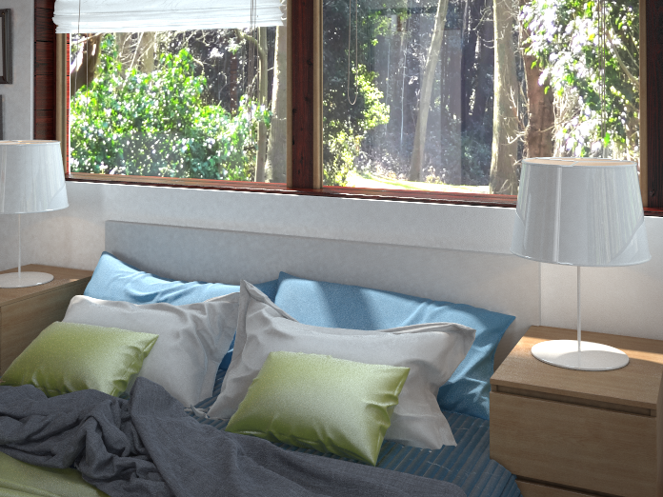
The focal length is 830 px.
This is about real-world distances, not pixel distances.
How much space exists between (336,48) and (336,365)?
135cm

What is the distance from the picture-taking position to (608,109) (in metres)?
2.91

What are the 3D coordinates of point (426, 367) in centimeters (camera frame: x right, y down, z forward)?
(29, 36, 269)

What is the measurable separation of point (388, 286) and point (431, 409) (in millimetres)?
631

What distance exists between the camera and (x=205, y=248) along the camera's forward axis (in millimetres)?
3486

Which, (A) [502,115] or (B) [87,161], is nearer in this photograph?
(A) [502,115]

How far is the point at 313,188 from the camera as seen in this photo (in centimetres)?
341

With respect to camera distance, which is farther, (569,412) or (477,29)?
(477,29)

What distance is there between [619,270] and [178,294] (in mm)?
1593

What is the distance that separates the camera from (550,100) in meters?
2.99

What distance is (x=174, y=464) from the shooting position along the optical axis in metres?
2.08

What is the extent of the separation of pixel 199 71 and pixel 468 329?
166 centimetres

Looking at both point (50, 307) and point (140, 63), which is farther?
point (140, 63)

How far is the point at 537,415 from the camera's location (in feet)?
7.90

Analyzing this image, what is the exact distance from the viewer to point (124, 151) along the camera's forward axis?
380 cm

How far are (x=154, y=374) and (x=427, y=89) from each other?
4.67 ft

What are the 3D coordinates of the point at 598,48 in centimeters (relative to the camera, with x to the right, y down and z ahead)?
(91, -68, 279)

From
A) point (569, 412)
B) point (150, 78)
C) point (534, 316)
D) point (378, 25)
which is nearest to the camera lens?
point (569, 412)

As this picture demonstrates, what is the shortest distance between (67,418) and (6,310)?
1110 millimetres

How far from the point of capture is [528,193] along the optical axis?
251 centimetres

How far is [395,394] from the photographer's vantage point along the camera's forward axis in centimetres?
251

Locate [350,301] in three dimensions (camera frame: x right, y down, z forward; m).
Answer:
(0.06, 0.18, 3.06)

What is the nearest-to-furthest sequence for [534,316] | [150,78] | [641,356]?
[641,356]
[534,316]
[150,78]
